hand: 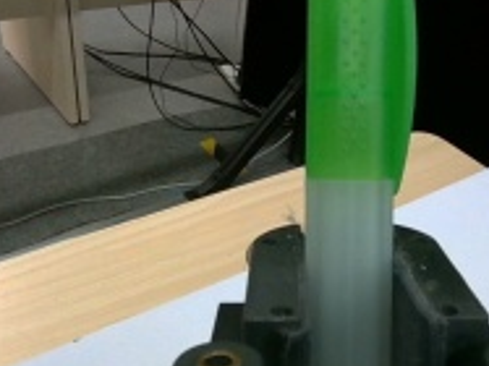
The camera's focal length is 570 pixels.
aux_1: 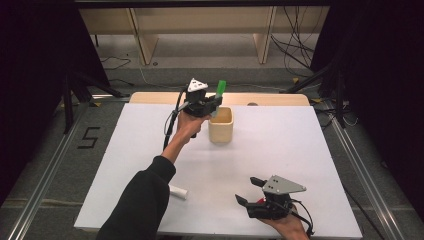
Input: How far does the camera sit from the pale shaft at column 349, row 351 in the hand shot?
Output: 3.4 inches
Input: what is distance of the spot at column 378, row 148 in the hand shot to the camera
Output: 3.5 inches
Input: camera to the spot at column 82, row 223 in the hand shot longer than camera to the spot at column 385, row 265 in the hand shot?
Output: yes
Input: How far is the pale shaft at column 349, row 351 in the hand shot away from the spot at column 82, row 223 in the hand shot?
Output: 54.0 inches
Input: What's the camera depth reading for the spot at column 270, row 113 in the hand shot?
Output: 59.0 inches
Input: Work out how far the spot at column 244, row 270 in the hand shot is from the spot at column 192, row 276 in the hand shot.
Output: 1.4 inches
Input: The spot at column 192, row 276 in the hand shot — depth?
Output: 15.0 inches
